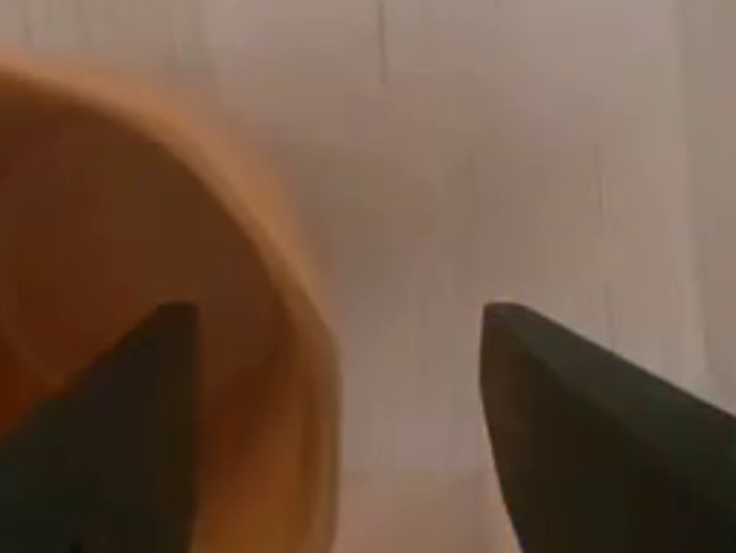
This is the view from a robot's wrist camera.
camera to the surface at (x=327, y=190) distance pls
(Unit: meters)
The camera is 0.221 m from the surface at (x=327, y=190).
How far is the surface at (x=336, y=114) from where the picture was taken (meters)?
Around 0.218 m.
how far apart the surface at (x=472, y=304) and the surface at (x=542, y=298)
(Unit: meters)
My estimate is 0.016 m.
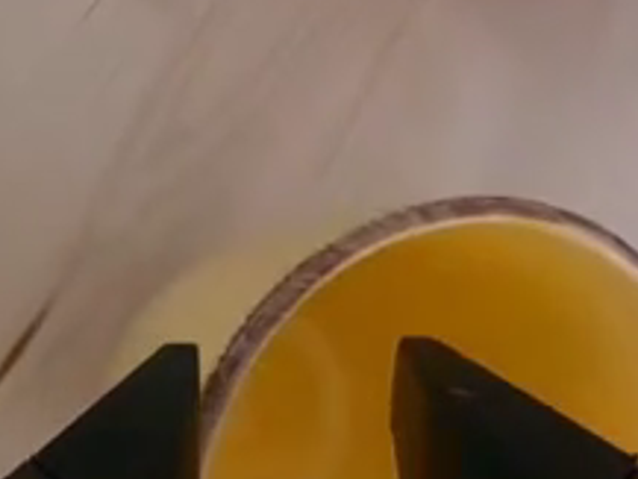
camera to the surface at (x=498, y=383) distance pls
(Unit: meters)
The camera is 0.092 m from the surface at (x=498, y=383).
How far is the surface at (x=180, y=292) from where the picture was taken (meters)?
Around 0.215 m.
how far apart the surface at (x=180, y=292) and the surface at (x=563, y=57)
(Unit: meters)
My estimate is 0.122 m.
